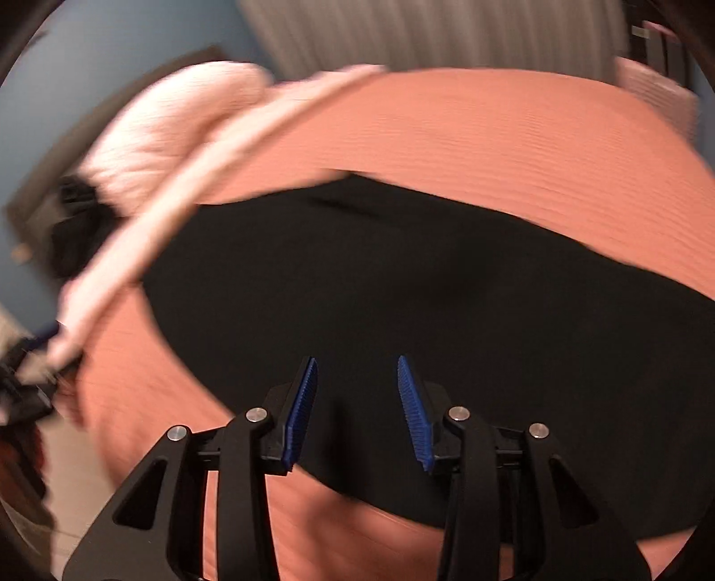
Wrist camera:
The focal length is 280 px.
Pixel (524, 287) — depth? In inches, please.
6.2 inches
checking depth order, pixel (321, 282) or pixel (182, 146) nearer the camera?
Pixel (321, 282)
Could you check which is nearer to the camera, pixel (163, 217) or pixel (234, 452)?
Pixel (234, 452)
Give an estimate of the distance between pixel (524, 287) and pixel (234, 452). In inches, please.
7.0 inches
